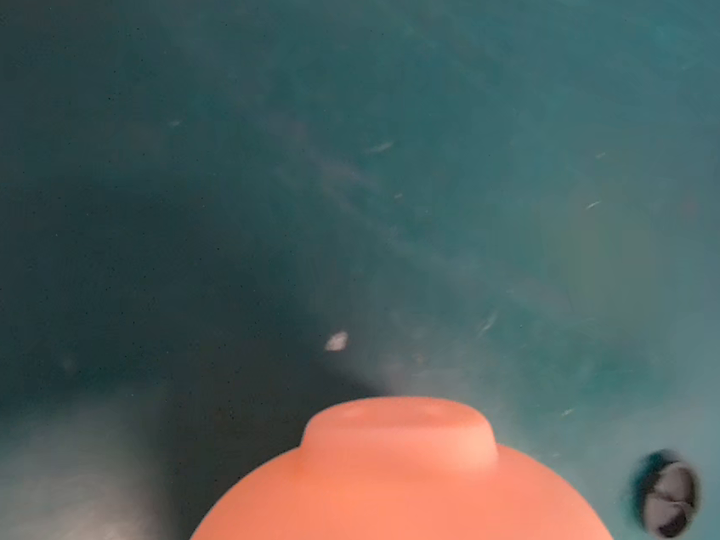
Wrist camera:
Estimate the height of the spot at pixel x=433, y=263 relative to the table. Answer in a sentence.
It's 0 mm up.

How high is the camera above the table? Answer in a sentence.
The camera is at 168 mm.

